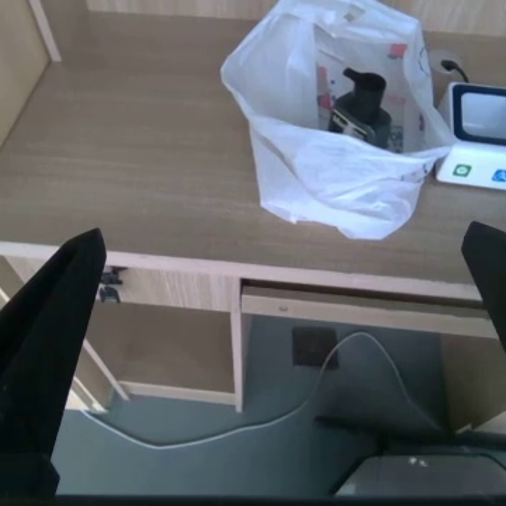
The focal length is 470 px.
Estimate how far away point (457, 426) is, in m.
1.007
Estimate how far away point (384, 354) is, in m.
1.135
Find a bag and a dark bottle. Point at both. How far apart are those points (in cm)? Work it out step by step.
Bag: at (343, 183), depth ≈ 44.9 cm
Dark bottle: at (359, 120), depth ≈ 46.7 cm
Offset across the image ≈ 6.9 cm
Depth offset = 46.7 − 44.9 = 1.8 cm
Straight-line distance = √(offset across the image² + depth offset²) = √(6.9² + 1.8²) = 7.1 cm
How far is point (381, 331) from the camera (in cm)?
117.4
